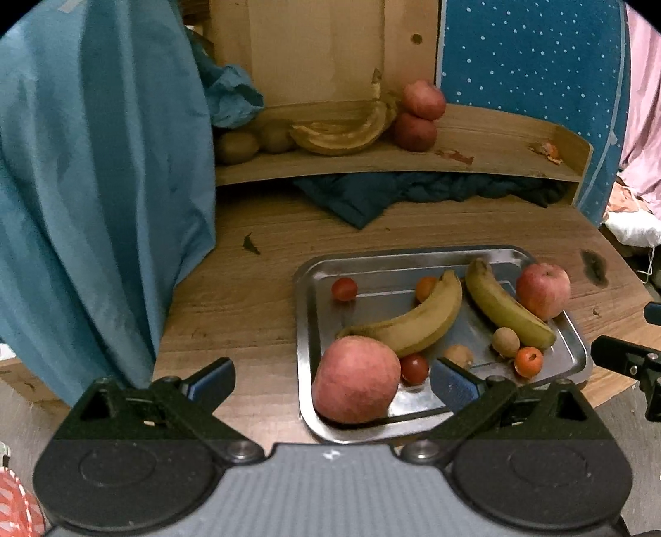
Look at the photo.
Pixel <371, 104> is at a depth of 39.9 centimeters.
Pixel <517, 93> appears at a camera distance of 41.6 centimeters.
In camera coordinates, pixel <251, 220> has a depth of 41.9 centimeters.
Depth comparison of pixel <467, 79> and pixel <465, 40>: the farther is pixel <467, 79>.
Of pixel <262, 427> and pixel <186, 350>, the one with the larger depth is pixel <186, 350>.
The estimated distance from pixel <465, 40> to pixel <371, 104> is 21.2 centimeters.
